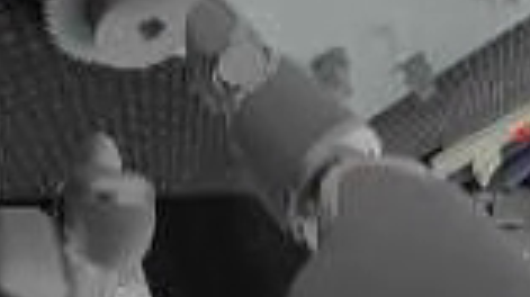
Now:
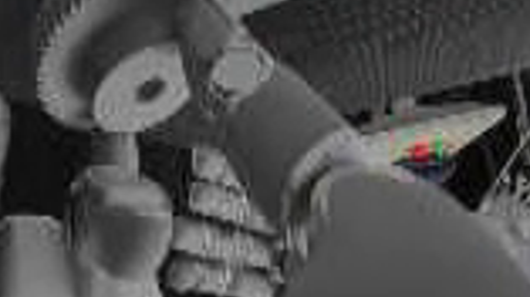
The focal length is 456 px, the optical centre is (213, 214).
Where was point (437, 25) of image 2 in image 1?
out of view
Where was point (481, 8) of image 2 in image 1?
out of view
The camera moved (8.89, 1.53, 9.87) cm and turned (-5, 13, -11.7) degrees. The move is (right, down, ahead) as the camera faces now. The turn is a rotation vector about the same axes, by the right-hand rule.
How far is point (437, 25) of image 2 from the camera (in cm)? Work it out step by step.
In image 1: out of view, so can't triangulate
Estimated depth ≈ 35.9 cm
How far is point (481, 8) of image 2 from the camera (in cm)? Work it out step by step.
In image 1: out of view, so can't triangulate
Estimated depth ≈ 33.6 cm
